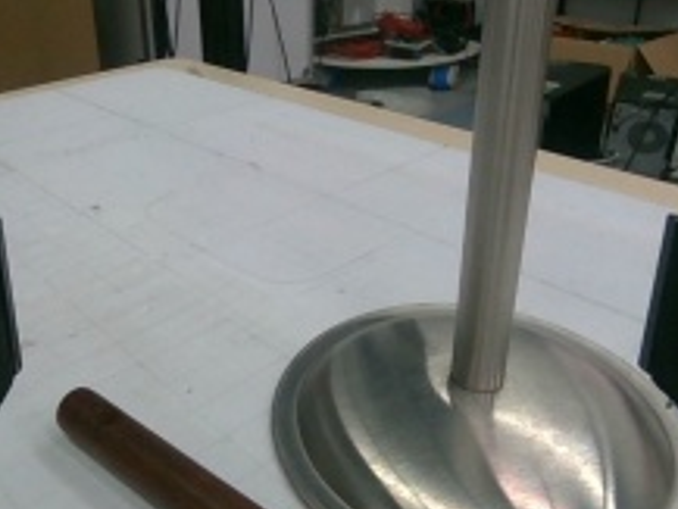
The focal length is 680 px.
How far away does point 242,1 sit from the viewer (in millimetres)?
1563

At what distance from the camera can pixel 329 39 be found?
3125 millimetres

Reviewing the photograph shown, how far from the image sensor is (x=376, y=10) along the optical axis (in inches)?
123.74

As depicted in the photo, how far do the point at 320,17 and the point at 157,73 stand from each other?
2647 millimetres

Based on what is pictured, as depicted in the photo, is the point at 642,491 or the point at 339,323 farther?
the point at 339,323

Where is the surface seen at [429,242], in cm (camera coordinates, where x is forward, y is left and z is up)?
(38.2, -4.8, 0.7)

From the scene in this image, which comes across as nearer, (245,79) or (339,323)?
(339,323)

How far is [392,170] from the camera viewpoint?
47.5cm

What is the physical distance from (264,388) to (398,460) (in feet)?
0.212

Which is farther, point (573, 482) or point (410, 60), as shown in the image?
point (410, 60)

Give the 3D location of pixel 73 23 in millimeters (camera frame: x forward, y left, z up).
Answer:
(2048, 848, 739)

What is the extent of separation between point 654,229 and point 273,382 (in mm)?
244

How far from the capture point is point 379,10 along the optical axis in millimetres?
3152

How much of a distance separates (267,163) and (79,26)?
1.879 m

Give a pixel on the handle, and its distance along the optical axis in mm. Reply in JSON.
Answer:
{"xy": [198, 501], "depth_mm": 203}

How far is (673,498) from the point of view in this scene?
0.752 ft

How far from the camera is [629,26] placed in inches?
111.83

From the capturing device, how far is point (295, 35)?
270.1 centimetres
